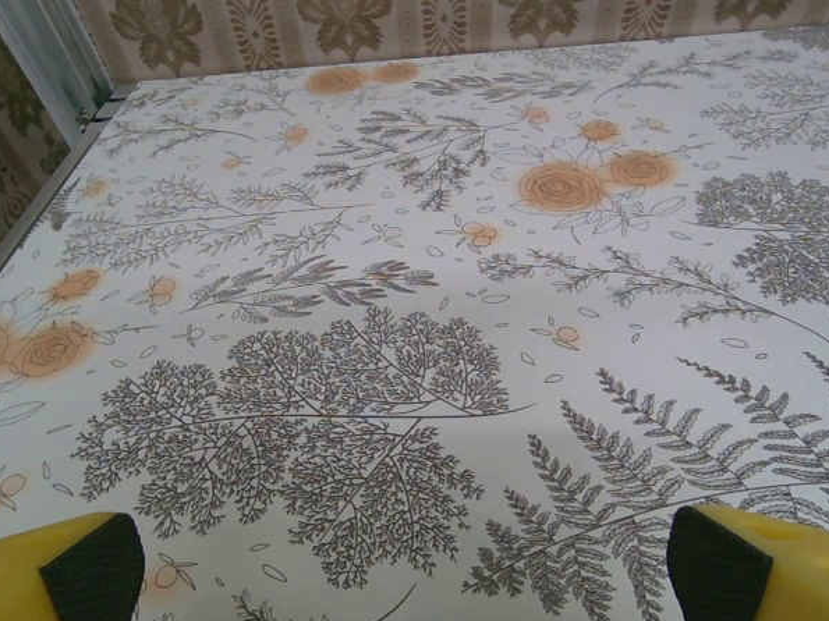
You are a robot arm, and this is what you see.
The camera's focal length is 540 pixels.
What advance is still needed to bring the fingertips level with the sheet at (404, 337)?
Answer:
Approximately 12.2cm.
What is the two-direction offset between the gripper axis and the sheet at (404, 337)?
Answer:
Right by 0.3cm, down by 2.2cm.
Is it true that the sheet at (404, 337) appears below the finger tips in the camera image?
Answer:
No.
